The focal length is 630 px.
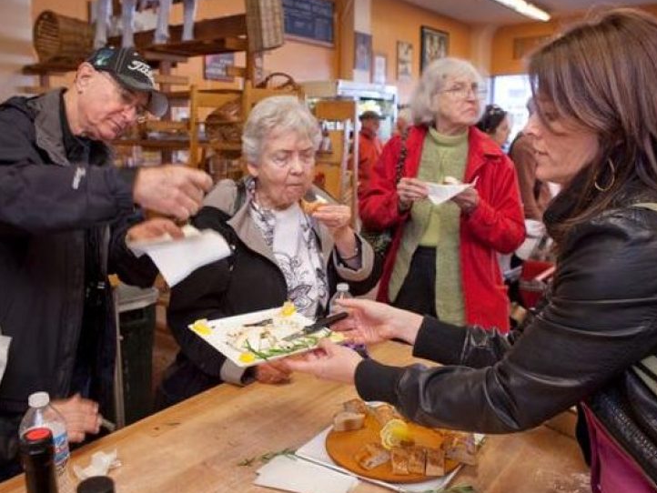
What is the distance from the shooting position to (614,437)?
93 centimetres

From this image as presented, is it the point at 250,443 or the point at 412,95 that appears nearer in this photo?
the point at 250,443

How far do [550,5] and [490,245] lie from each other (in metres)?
8.45

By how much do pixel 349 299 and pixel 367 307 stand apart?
7 cm

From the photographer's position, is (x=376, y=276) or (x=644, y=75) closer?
(x=644, y=75)

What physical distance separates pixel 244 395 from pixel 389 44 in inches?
343

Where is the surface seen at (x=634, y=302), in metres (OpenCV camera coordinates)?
(0.42, 0.08, 0.86)

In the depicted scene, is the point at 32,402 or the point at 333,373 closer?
the point at 32,402

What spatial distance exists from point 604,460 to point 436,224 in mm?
1655

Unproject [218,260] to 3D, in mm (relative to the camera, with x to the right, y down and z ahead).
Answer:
(-316, 41, 1815)

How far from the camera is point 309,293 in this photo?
197cm

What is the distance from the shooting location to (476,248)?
254 centimetres

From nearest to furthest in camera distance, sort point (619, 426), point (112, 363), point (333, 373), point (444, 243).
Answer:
point (619, 426) < point (333, 373) < point (112, 363) < point (444, 243)

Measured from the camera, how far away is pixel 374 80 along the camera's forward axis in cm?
922

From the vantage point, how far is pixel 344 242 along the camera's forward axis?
204 centimetres

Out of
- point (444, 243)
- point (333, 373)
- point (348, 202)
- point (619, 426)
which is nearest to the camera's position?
point (619, 426)

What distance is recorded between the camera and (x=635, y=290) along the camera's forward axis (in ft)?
2.81

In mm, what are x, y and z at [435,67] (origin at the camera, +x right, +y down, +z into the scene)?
(456, -762, 2679)

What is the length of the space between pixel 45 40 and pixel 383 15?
5.44 meters

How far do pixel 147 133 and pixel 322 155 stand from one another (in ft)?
4.60

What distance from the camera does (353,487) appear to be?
1.19 meters

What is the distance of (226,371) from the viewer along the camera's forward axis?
1690mm

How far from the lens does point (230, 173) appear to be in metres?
4.16
